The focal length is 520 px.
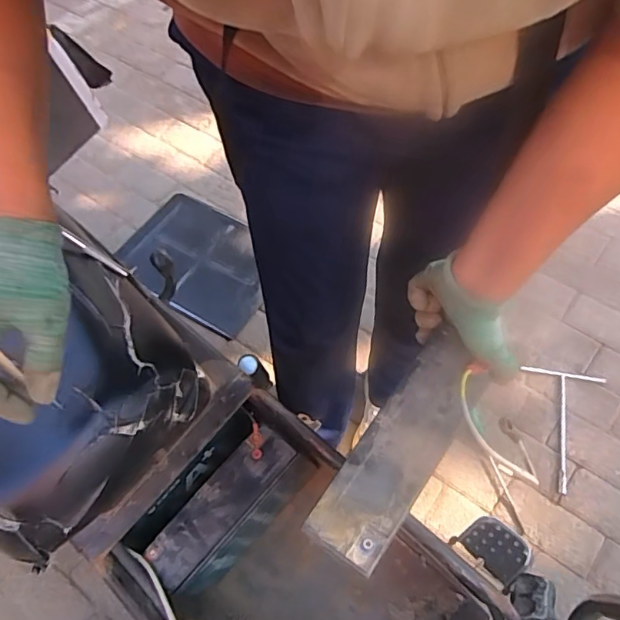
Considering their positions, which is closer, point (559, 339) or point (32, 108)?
point (32, 108)

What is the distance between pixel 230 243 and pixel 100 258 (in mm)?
863

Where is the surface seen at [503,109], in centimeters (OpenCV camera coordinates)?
(17.4, -17.8, 49.2)

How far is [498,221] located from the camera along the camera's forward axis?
44.3 cm

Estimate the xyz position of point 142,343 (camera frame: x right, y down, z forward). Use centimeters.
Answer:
(-16.6, 3.4, 51.3)

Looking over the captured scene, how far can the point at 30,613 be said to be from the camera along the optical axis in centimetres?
92.2

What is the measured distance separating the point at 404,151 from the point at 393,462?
0.324 m

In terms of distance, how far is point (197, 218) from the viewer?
148.6 centimetres

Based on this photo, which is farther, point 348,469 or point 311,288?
point 311,288

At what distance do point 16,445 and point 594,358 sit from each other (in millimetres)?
1195

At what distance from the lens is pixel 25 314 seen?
0.336 meters

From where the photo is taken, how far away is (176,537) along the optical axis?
0.686 metres

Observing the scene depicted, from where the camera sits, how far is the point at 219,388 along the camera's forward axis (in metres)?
0.724

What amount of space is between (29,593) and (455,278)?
995 millimetres

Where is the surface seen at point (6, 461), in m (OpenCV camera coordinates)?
(-0.266, 0.133, 0.440)

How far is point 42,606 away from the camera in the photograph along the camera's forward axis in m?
0.933

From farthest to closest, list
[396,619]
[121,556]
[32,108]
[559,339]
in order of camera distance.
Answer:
[559,339]
[396,619]
[121,556]
[32,108]

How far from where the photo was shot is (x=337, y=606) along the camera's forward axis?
2.508 feet

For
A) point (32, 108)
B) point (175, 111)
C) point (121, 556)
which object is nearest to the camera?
point (32, 108)

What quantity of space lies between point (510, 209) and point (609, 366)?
3.116ft

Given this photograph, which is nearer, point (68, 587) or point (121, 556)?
point (121, 556)

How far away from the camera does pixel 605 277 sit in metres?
1.317

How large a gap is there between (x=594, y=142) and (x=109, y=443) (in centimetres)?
43.8
